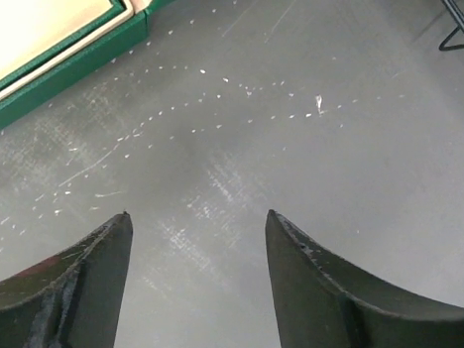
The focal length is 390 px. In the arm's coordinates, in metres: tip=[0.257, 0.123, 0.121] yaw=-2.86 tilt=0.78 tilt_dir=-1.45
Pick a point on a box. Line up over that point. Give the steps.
Box: pixel (6, 15)
Where the gripper would land: (174, 182)
Offset right in the picture ≈ -0.086 m
Offset up in the picture ≈ 0.091 m
Picture right, in the arm's axes = (cos(yaw), sin(yaw)) = (cos(-2.86), sin(-2.86)) = (-0.961, -0.278)
Picture up, in the arm's axes = (-sin(yaw), cos(yaw)) = (0.278, -0.961)
Move = offset right × picture right + offset up × picture up = -0.086 × (-0.961, -0.278) + 0.091 × (0.278, -0.961) = (0.108, -0.064) m
Target = tip + move = (0.257, 0.123) + (0.108, -0.064) = (0.365, 0.059) m
Length of the move = √(0.108² + (-0.064)²) = 0.126 m
Lined up before the move (within 0.02 m)? 0.126 ≥ 0.02, so no
